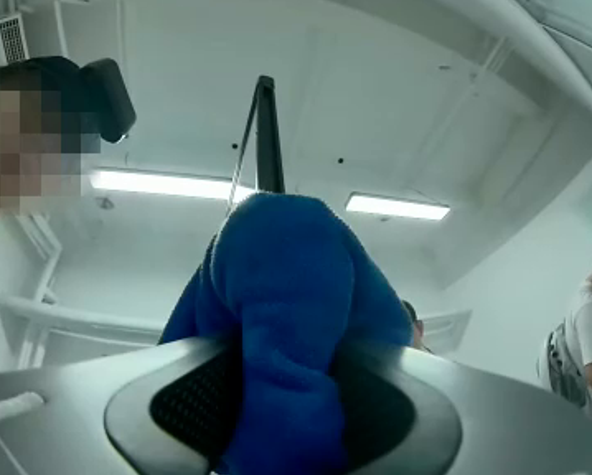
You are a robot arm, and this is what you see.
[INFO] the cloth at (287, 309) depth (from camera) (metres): 0.08
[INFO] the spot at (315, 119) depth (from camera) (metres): 1.95
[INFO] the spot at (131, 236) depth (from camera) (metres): 2.55
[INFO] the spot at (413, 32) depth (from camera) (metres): 1.37
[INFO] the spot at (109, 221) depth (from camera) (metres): 2.51
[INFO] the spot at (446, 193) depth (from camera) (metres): 2.63
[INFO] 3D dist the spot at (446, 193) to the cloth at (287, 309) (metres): 3.13
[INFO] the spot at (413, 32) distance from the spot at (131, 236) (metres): 3.35
